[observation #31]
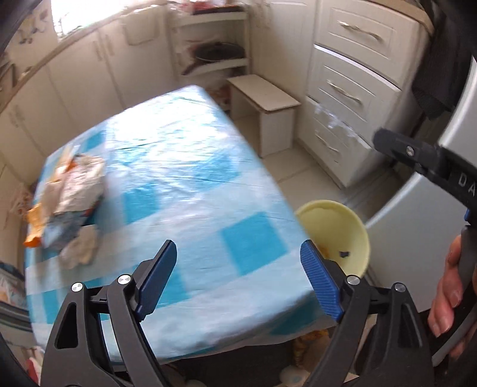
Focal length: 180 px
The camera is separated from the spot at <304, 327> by one hundred fifty-nine millimetres.
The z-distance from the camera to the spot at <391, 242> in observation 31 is three hundred fifty-three millimetres.
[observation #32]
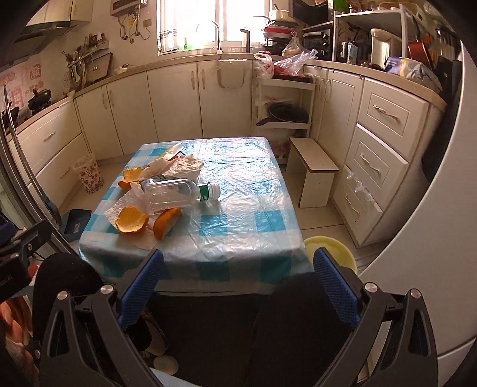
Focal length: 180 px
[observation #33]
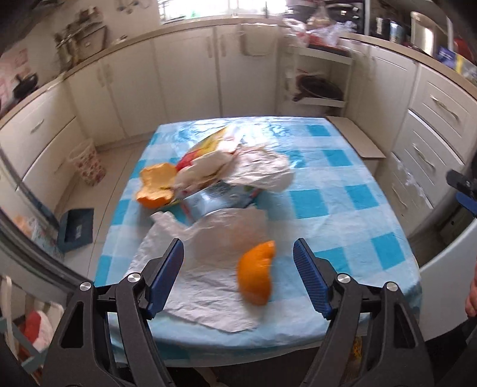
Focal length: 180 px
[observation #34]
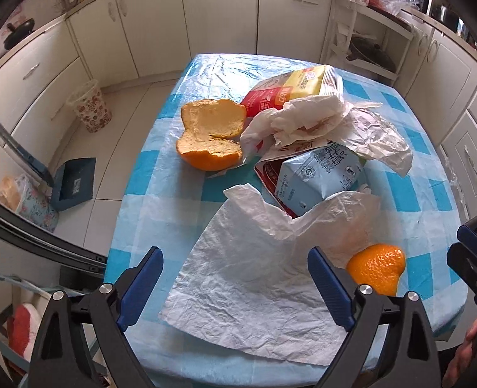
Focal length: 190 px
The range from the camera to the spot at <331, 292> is seventy-eight millimetres.
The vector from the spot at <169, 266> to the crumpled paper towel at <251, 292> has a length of seventy millimetres.
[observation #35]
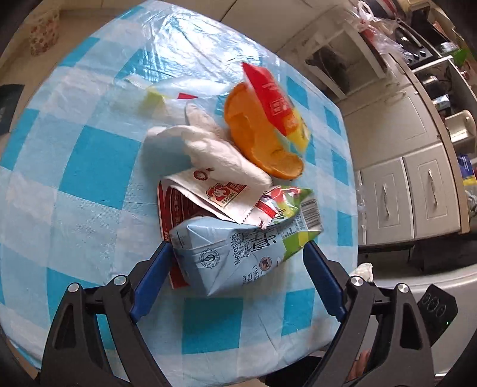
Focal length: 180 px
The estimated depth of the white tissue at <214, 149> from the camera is one hundred fourteen millimetres.
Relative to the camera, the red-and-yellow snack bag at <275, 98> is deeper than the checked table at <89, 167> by thirty-eight millimetres.
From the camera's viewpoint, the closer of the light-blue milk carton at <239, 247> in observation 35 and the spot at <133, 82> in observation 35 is the light-blue milk carton at <239, 247> in observation 35.
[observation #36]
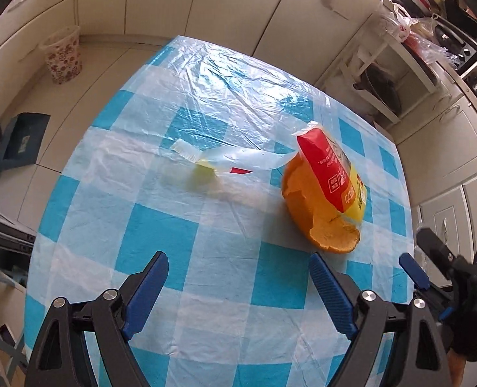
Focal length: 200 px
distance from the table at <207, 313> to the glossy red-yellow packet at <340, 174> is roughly one hundred fifty-seven millimetres
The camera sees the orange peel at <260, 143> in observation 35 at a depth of one hundred forty-seven millimetres.
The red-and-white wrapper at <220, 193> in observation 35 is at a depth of one hundred sixteen millimetres.
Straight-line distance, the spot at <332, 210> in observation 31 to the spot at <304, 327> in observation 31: three hundred twenty millimetres.
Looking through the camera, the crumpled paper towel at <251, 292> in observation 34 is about one hundred thirty-one millimetres away.
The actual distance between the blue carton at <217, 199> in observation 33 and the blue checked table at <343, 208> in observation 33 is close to two hundred two millimetres.
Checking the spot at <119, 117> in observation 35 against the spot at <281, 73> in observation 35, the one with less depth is the spot at <119, 117> in observation 35.
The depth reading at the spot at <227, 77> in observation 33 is nine hundred thirty-seven millimetres.
